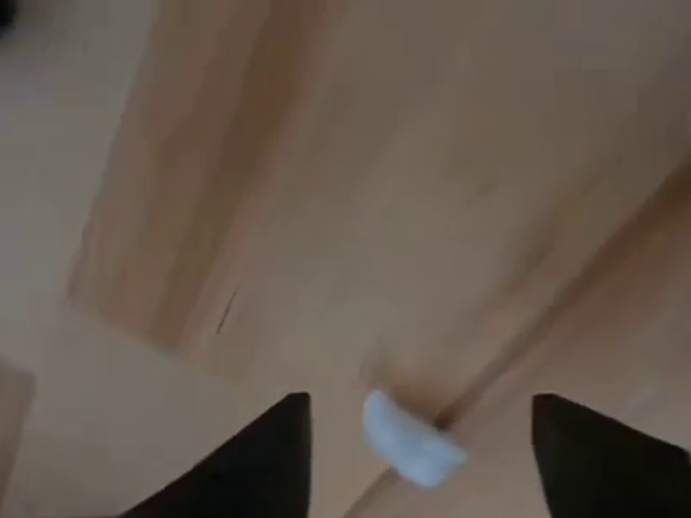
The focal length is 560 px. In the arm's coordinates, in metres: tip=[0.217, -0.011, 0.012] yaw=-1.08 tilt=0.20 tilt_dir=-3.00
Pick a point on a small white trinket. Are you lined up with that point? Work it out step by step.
Small white trinket: pixel (414, 442)
Going straight down, the gripper lands at: (442, 346)
Error right in the image ≈ -0.007 m
Error up in the image ≈ -0.029 m
Image right, in the arm's axes = (cos(yaw), sin(yaw)) = (cos(-1.08), sin(-1.08)) = (0.471, -0.882)
Image up, in the arm's axes = (-sin(yaw), cos(yaw)) = (0.882, 0.471)
Move = error right * image right + error up * image up = -0.007 * (0.471, -0.882) + (-0.029) * (0.882, 0.471) = (-0.029, -0.007) m
Target = tip + move = (0.217, -0.011) + (-0.029, -0.007) = (0.188, -0.018) m
Length of the move = sqrt((-0.029)^2 + (-0.007)^2) = 0.030 m
Lined up (within 0.02 m)? 0.030 >= 0.02, so no
